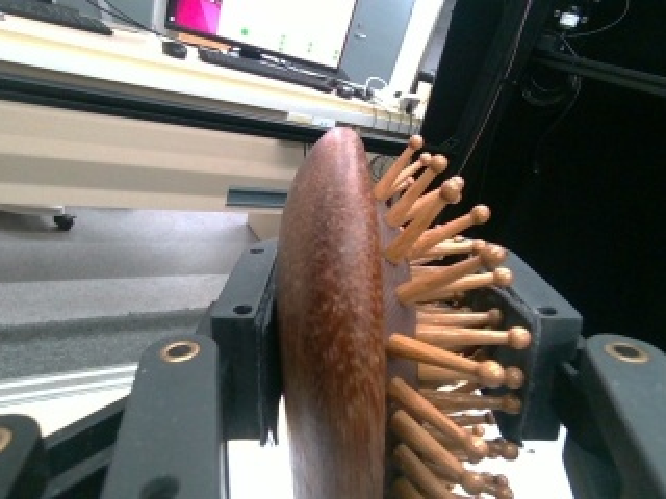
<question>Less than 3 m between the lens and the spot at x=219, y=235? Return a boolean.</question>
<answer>true</answer>
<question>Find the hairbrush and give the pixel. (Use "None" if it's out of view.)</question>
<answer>x=336, y=333</answer>
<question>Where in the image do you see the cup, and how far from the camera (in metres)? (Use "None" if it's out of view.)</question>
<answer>None</answer>
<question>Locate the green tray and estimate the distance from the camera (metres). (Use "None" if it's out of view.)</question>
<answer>None</answer>
